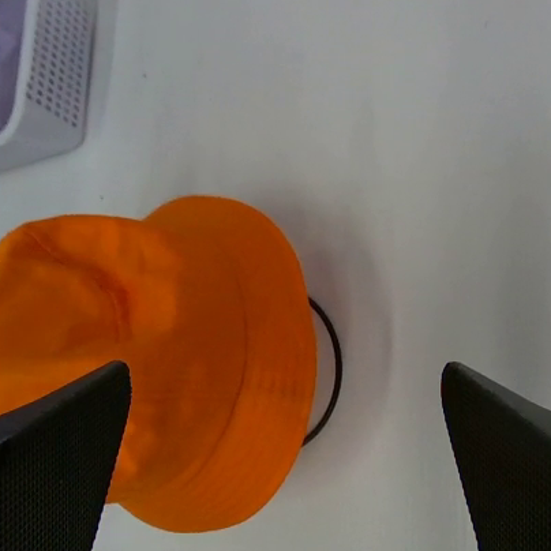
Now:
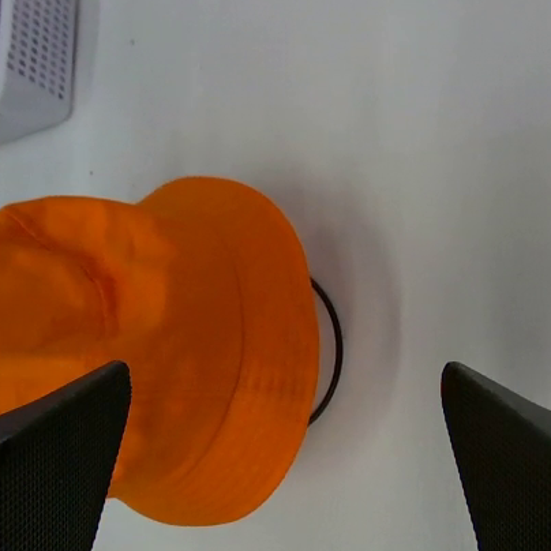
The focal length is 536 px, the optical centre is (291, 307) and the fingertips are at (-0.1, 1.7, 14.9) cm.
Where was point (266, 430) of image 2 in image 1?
[269, 430]
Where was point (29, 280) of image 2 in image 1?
[47, 292]
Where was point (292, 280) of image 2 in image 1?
[290, 289]
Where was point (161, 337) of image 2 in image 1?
[172, 341]
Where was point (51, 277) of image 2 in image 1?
[67, 289]
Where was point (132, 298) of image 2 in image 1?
[144, 306]
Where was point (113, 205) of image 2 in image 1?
[125, 222]
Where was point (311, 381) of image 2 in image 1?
[310, 383]
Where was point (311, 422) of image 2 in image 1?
[309, 439]
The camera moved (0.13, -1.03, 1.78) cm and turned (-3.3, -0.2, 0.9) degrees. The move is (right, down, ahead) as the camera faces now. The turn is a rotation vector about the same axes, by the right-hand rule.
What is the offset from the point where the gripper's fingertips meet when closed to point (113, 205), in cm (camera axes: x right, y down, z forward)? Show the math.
Match in image 1: (125, 222)
Lens distortion: small
Corrected for the turn = (125, 222) rotated by (3.3, 0.2, -0.9) degrees = (124, 193)
Parallax in y = 193 − 205 = -12 px
Pixels from centre = 193 − 307 = -114 px
Depth = (focal length × move down − pixels from centre × move ahead) ÷ parallax = (536 × (-1.03) − (-114) × 1.78) ÷ (-12) = (-552.08 − (-202.92)) ÷ (-12) = -349.16 ÷ (-12) = 29.1 cm
Right of the camera = (x − centre x) × depth ÷ focal length = (113 − 291) × 29.1 ÷ 536 = -9.7 cm
Down from the camera = (y − centre y) × depth ÷ focal length = (205 − 307) × 29.1 ÷ 536 = -5.5 cm
Offset = (right, down, depth) − fingertips = (-9.7, -5.5, 29.1) − (-0.1, 1.7, 14.9) = (-9.6, -7.2, 14.2) cm
Between the fingers? no
